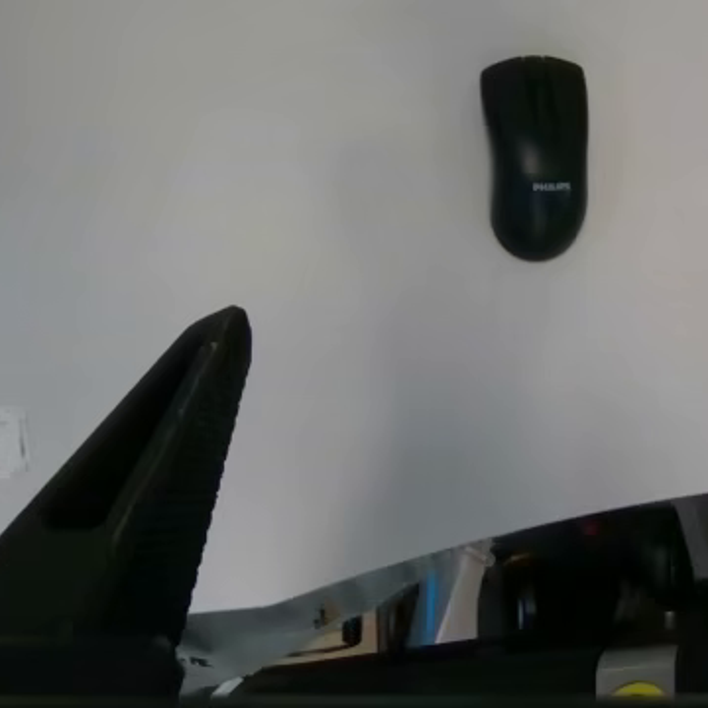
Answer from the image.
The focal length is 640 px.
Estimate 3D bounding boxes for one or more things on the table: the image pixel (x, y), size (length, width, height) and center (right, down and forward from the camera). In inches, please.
1. black computer mouse: [535, 117], [4.2, 2.2, 1.4], [3.9, -4.2, 13.5] in

